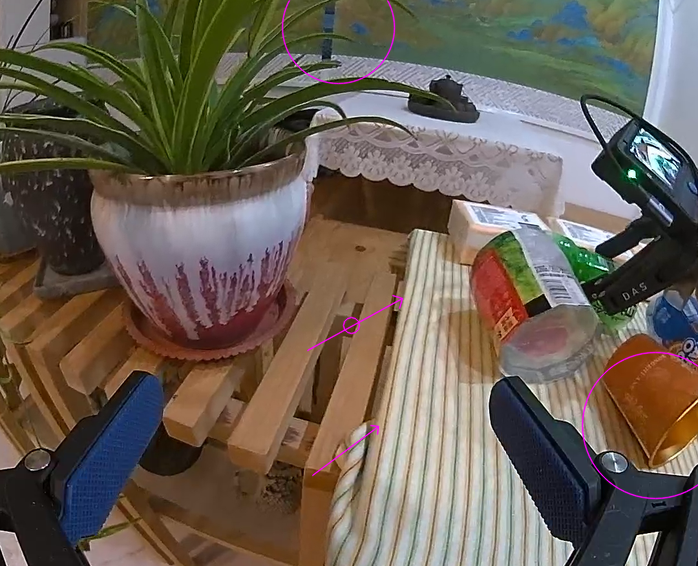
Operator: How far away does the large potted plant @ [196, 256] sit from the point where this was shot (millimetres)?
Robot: 225 mm
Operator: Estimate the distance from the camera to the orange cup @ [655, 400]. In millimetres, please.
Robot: 202 mm
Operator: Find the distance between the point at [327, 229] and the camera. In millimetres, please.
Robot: 1152 mm
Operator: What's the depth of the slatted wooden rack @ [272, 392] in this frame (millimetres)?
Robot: 286 mm
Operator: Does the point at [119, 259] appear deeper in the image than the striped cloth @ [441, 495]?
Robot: yes
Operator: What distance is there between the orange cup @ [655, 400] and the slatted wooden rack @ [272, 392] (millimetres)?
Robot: 278 mm
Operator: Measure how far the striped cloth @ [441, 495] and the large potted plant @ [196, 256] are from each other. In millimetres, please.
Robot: 200 mm
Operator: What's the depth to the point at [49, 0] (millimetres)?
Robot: 1251 mm
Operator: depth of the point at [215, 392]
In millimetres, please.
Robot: 277 mm
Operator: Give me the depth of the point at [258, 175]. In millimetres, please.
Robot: 225 mm
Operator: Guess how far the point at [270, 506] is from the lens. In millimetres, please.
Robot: 548 mm
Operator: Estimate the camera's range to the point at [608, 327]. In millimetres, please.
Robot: 344 mm
